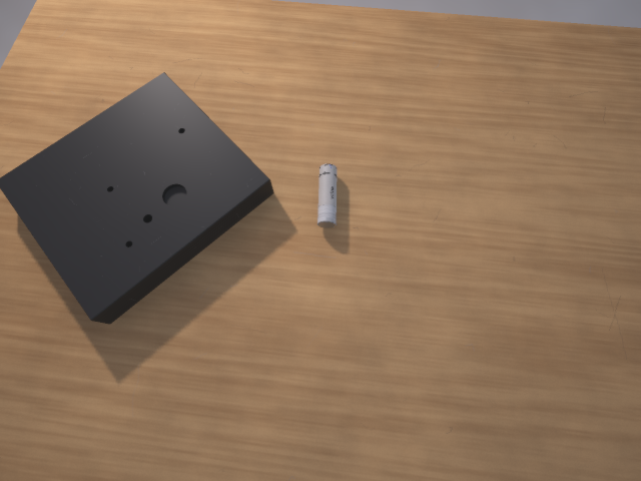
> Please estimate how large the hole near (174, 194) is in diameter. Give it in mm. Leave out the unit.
18
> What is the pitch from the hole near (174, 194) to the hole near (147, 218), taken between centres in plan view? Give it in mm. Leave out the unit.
26
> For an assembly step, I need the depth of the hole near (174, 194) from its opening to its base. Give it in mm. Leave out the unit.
4
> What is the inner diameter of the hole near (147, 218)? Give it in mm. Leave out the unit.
7
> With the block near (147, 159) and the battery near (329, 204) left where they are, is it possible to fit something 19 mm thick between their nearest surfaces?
yes
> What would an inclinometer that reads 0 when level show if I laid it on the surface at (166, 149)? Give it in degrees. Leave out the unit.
0
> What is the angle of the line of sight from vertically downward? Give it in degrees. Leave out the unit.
19
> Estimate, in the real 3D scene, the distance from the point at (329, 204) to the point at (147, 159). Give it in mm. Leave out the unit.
145
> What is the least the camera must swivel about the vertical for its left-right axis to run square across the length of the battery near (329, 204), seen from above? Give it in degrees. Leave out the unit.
3
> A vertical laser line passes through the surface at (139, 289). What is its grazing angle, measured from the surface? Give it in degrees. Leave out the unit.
1
